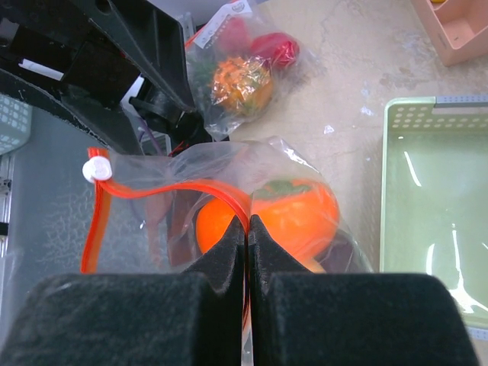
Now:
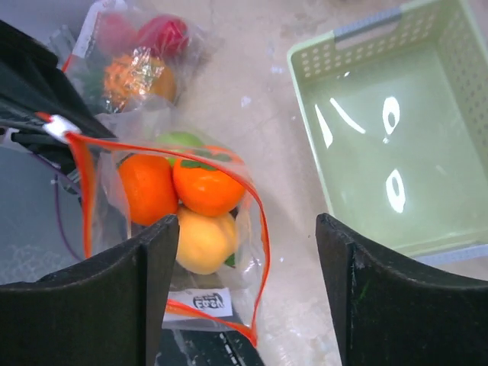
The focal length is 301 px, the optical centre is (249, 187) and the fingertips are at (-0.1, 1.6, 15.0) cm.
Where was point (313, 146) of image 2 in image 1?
[384, 191]
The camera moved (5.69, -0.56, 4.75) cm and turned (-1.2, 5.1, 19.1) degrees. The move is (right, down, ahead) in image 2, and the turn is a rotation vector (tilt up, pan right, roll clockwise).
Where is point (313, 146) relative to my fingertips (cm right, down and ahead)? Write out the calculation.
Match in image 1: (384, 191)
Lens distortion: small
Corrected for the turn = (384, 191) rotated by (1.2, -5.1, -19.1) degrees = (347, 146)
Shift in x = 347 − 313 = 34 px
Pixels from centre = 347 − 249 = 98 px
Depth = (focal length × move right − pixels from centre × move ahead) / shift = (301 × 5.69 − 98 × 4.75) / 34 = (1712.69 − 465.5) / 34 = 1247.19 / 34 = 36.7 cm
Right of the camera ≈ 7.9 cm
Down from the camera ≈ -4.9 cm
From the fingertips = (right, down, depth) − fingertips = (7.9, -4.9, 36.7) − (-0.1, 1.6, 15.0) = (8.0, -6.5, 21.7) cm
Is that point where the fingertips would close? no
